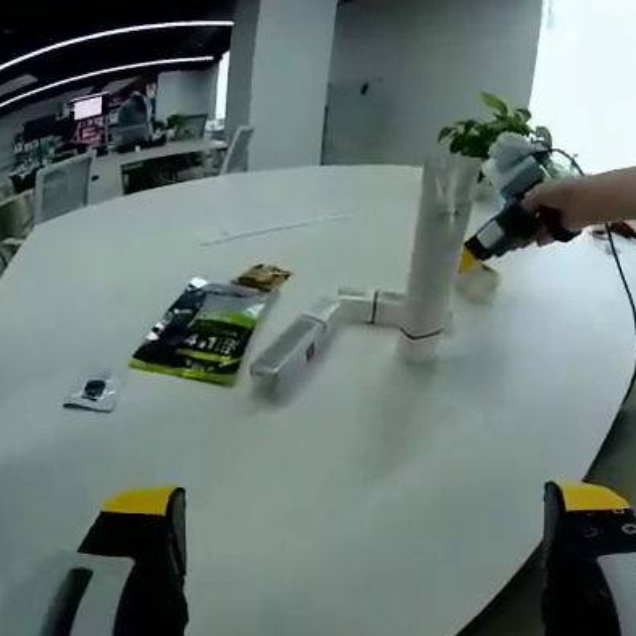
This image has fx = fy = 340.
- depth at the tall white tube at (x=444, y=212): 235 mm.
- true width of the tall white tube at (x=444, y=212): 37 mm.
